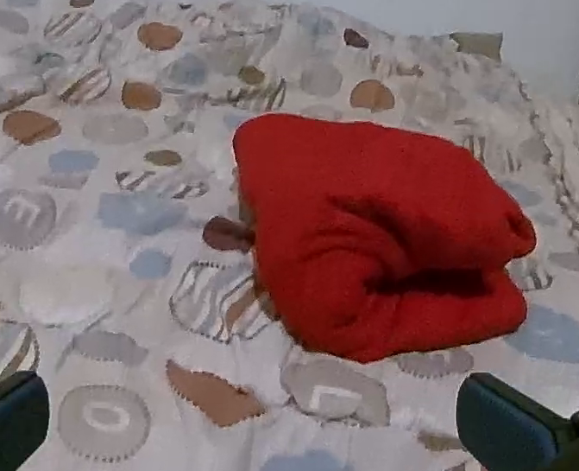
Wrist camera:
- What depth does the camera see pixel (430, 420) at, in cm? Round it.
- Around 35 cm.
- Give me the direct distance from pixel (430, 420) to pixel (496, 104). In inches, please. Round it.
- Around 26 in.
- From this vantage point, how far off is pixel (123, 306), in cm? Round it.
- Around 42 cm.
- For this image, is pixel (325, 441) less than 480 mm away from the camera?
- Yes.
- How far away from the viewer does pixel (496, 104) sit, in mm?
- Around 895 mm.
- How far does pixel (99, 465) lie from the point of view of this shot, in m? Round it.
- Around 0.30 m.
